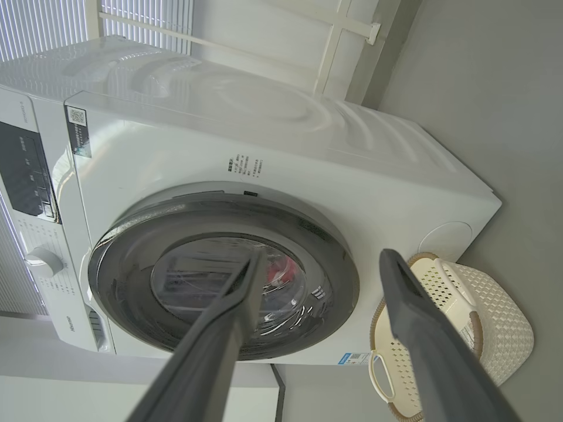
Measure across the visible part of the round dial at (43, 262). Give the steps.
Real size ≈ 5.7 cm
Edge pixels: (33, 249), (53, 275)
Size in pixels = √((53 - 33)² + (275 - 249)²) = 33 px
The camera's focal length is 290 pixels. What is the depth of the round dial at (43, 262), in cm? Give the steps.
Depth = focal length × real size / size in pixels = 290 × 5.7 / 33 = 50.1 cm
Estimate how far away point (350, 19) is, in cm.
104.2
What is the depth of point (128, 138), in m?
0.379
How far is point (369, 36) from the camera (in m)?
1.073
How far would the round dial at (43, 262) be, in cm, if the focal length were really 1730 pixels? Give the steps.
Depth = focal length × real size / size in pixels = 1730 × 5.7 / 33 = 298.8 cm
